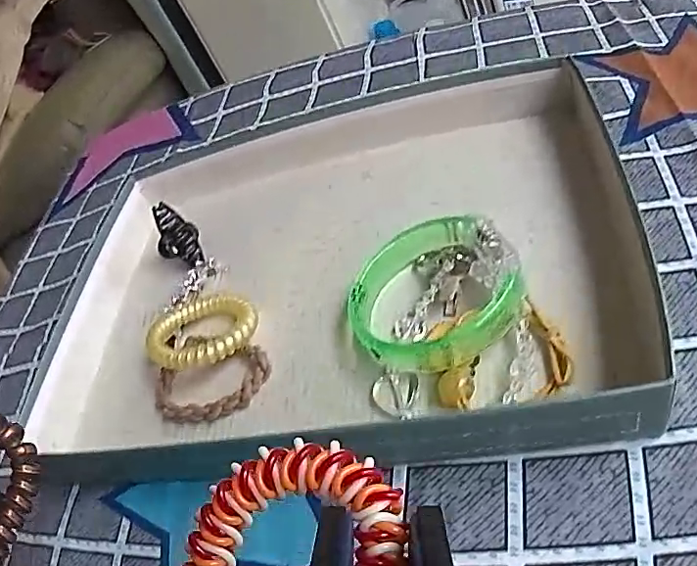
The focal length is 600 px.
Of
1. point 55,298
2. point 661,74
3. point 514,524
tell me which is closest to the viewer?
point 514,524

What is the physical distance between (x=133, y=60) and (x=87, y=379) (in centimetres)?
96.5

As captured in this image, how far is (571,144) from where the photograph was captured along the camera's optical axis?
0.993 ft

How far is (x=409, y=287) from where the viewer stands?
0.27m

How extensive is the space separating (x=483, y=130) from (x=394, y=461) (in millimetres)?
205

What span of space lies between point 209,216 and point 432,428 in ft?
0.79

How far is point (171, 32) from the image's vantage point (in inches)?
44.19

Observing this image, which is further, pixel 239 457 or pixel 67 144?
pixel 67 144

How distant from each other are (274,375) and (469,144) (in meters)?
0.17

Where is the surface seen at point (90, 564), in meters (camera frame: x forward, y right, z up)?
(0.241, -0.123, -0.127)

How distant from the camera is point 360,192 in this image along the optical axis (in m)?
0.34

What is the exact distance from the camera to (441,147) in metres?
0.34

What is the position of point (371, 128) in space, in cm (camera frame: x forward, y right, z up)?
(35.1, 1.3, 9.2)

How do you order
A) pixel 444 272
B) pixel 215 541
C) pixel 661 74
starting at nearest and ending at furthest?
pixel 215 541, pixel 444 272, pixel 661 74

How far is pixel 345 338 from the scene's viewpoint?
26.7 centimetres

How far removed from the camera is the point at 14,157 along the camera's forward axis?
0.98 meters

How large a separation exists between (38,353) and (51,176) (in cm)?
70.5

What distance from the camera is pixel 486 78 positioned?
321 millimetres

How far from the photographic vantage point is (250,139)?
1.214ft

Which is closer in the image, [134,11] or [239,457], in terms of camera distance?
[239,457]

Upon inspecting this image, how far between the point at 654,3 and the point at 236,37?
897mm

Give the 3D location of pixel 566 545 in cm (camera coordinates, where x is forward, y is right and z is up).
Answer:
(17.4, 7.2, -8.4)

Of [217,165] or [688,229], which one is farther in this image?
[217,165]
